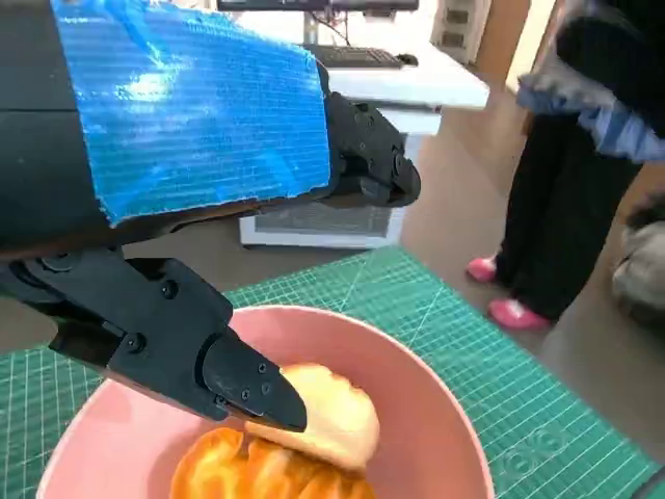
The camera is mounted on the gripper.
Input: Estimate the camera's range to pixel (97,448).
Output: Roughly 19.1 centimetres.
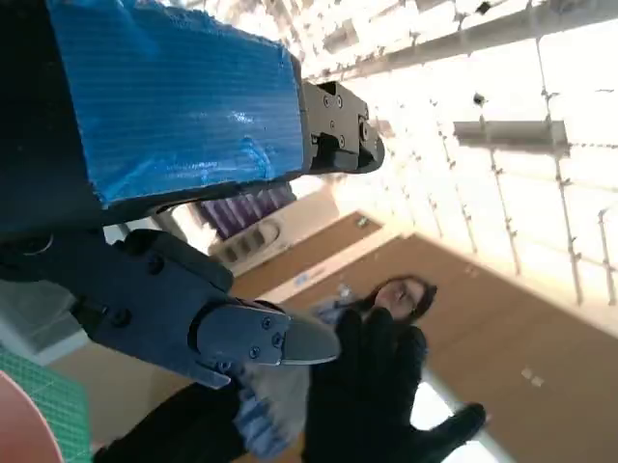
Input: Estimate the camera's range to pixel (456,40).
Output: Roughly 284.2 centimetres.
